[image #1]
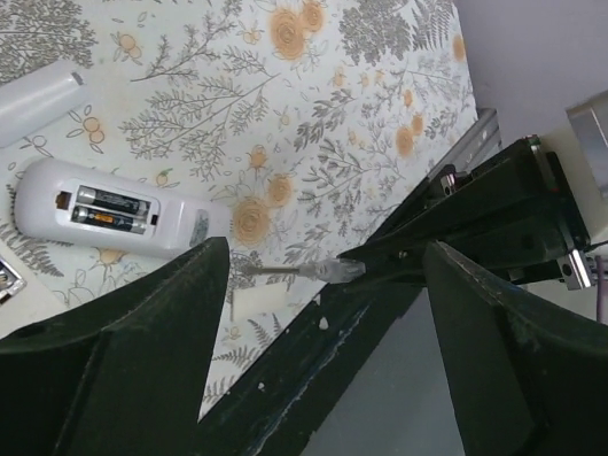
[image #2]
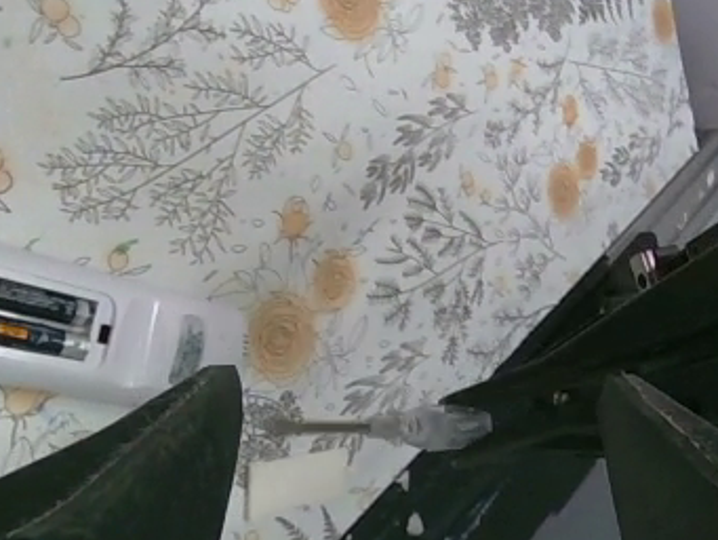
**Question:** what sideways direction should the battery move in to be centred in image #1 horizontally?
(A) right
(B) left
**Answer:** (A) right

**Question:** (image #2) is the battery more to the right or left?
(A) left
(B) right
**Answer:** (A) left

